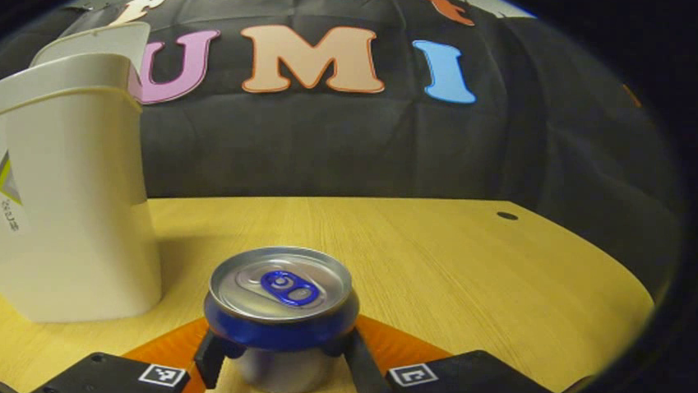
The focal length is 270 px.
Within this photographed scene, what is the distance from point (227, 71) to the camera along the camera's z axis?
526mm

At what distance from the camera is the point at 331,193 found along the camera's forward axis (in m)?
0.684

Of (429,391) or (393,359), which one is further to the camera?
(393,359)

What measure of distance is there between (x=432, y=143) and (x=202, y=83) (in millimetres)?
613

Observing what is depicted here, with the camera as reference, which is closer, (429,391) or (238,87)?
(429,391)

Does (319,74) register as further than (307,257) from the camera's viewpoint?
Yes

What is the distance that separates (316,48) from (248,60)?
16.7 cm

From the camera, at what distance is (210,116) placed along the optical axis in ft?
1.842

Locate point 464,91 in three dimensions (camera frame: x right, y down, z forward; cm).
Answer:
(33.1, -32.3, 60.3)

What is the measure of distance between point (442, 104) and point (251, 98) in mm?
481

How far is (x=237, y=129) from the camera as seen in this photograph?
587 mm

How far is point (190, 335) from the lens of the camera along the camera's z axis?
0.095 m

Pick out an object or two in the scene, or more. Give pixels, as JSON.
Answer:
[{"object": "wooden desk", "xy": [420, 268]}, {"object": "white garbage bin", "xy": [57, 202]}, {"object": "silver pop can", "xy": [282, 284]}]

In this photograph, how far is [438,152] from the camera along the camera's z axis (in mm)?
662

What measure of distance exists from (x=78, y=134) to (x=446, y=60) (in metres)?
0.750

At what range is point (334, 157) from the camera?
64.9 centimetres

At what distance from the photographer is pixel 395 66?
574mm

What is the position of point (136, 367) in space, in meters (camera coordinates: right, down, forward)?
(-0.074, 0.071, 0.050)
